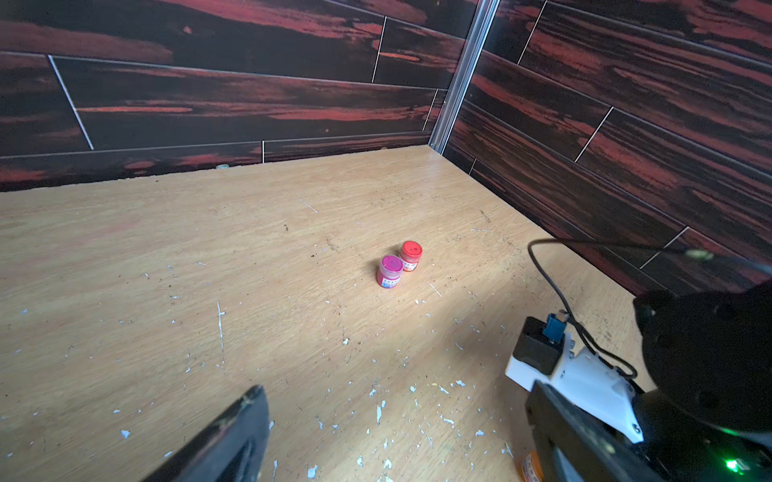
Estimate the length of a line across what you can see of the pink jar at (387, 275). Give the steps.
Real span ~ 4.5 cm
Edges: (384, 287), (394, 255)
Span in the image = sqrt((394 - 384)**2 + (287 - 255)**2) = 34 px
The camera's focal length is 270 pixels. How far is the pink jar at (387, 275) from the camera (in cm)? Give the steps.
Distance from the camera = focal length * real span / span in the image = 270 * 4.5 / 34 = 35.7 cm
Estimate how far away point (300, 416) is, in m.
0.252
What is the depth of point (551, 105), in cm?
59.7
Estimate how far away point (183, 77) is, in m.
0.374
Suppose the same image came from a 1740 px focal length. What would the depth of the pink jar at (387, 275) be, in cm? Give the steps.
Distance from the camera = focal length * real span / span in the image = 1740 * 4.5 / 34 = 230.3 cm
